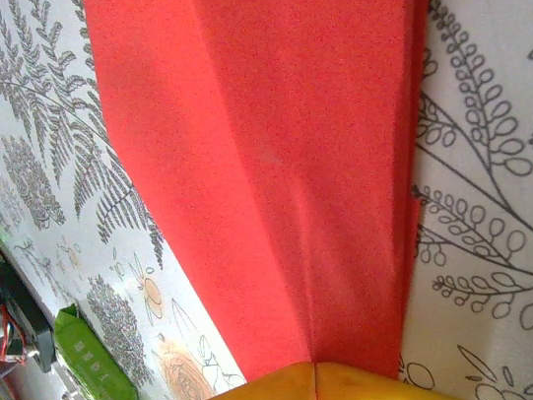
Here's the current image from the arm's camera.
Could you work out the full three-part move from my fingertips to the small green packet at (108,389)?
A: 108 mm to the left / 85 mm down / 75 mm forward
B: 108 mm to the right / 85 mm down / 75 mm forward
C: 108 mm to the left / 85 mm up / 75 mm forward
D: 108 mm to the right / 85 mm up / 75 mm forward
A
